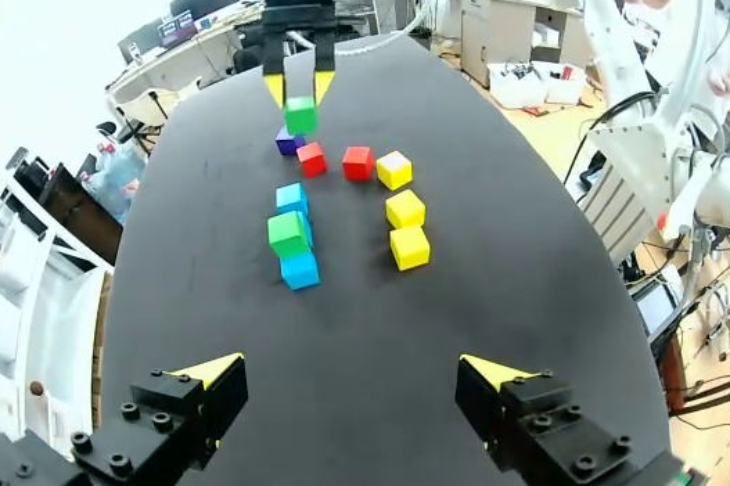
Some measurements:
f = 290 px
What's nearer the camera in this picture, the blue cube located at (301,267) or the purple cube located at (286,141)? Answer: It's the blue cube.
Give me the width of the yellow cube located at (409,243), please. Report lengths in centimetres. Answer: 3.4 centimeters or so.
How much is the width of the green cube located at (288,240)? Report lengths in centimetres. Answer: Just about 3.5 centimeters.
